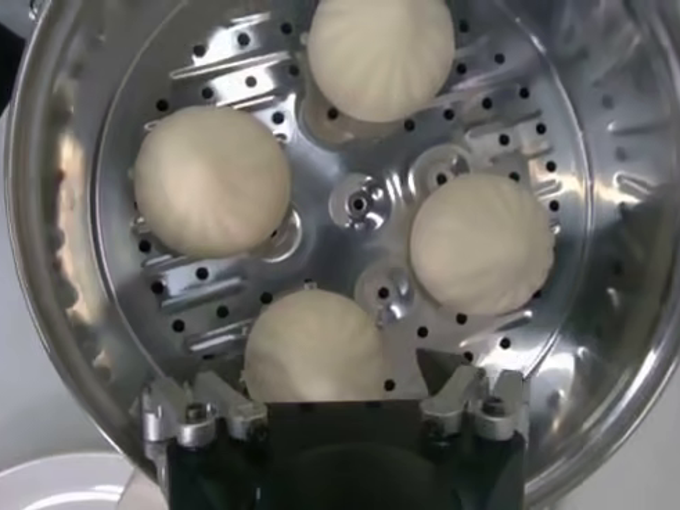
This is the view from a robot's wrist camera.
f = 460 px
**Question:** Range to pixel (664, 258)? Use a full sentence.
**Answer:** From the viewpoint of this photo, pixel (664, 258) is 22.4 cm away.

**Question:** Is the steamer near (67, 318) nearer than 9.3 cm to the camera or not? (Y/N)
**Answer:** N

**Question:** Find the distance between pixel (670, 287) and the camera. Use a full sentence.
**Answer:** Looking through the camera, pixel (670, 287) is about 21.8 cm away.

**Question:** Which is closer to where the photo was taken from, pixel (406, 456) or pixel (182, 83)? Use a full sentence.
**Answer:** In the comparison between pixel (406, 456) and pixel (182, 83), the closer to the camera is pixel (406, 456).

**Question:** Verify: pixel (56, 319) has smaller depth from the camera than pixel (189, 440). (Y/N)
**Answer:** N

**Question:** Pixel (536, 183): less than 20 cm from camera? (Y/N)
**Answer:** N

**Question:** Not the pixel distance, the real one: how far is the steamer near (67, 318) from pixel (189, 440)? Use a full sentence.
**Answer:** The 3D distance between the steamer near (67, 318) and pixel (189, 440) comes to 8.0 cm.

